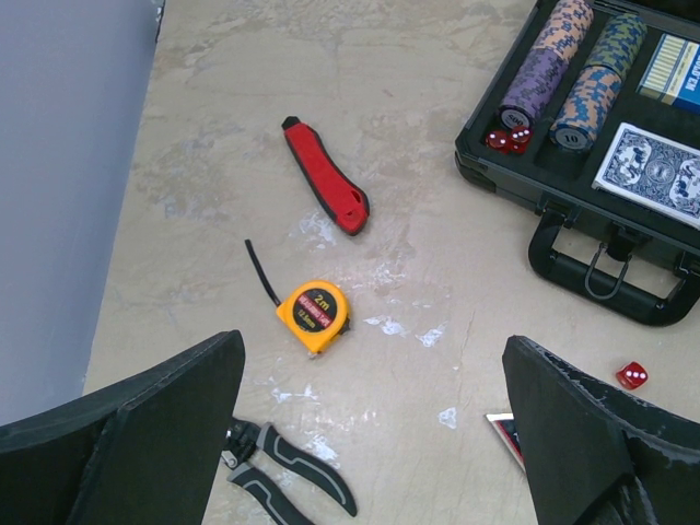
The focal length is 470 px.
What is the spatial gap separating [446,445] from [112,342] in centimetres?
32.9

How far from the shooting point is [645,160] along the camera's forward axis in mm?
370

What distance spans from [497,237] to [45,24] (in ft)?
1.536

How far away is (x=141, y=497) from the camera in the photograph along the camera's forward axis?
0.091 meters

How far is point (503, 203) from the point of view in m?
0.444

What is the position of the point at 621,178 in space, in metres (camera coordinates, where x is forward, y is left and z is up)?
(0.369, -0.225, 0.069)

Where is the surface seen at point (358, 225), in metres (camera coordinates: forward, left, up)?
(0.445, -0.009, 0.034)

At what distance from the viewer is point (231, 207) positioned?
1.638ft

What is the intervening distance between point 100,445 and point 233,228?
42.4cm

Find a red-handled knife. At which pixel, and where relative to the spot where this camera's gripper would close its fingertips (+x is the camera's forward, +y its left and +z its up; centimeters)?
[326, 189], offset (31.3, 2.9, 9.5)

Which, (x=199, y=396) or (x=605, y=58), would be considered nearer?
(x=199, y=396)

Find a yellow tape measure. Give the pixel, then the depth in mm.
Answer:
(312, 315), 423 mm

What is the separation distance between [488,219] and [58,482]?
417mm

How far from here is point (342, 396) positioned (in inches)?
16.31

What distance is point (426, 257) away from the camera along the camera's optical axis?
442mm

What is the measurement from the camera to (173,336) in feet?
1.522

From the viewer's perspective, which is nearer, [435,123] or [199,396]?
[199,396]

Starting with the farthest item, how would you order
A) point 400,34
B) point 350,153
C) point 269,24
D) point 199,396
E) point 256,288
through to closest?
point 269,24, point 400,34, point 350,153, point 256,288, point 199,396

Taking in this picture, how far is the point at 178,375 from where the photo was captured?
10.7 cm
